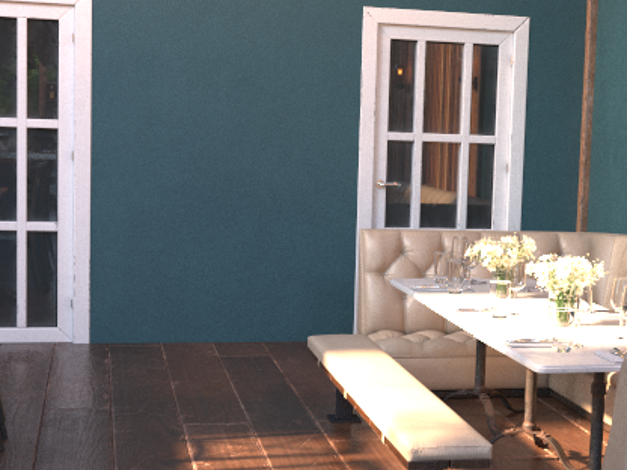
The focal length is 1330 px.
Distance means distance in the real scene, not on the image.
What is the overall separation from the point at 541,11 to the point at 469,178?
1234 millimetres

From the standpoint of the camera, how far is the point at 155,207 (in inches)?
342

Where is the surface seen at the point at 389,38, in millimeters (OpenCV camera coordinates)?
(505, -1297, 8836)

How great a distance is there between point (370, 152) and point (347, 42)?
0.73 m

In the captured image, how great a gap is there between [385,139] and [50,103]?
2.12 meters

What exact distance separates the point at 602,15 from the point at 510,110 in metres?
0.89

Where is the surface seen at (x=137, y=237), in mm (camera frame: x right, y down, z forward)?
(-1099, 16, 8689)

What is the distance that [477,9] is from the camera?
888 centimetres

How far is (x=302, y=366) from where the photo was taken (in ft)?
26.3

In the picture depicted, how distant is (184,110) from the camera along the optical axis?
8654mm

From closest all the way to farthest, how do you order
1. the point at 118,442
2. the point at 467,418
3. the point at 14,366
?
the point at 118,442, the point at 467,418, the point at 14,366

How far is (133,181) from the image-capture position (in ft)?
28.4

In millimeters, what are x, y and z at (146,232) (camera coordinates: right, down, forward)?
(-1044, -12, 8696)

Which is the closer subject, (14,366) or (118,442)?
(118,442)

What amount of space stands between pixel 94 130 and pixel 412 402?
401cm

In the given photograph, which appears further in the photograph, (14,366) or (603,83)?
(603,83)

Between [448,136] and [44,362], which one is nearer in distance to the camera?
[44,362]

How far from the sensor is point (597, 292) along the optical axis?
7.77 meters

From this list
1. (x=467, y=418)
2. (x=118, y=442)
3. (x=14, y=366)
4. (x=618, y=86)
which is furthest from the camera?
(x=618, y=86)

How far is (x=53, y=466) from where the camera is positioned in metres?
5.75

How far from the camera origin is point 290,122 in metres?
8.77

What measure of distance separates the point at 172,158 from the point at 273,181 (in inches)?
25.7

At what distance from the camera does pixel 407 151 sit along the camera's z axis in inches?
353
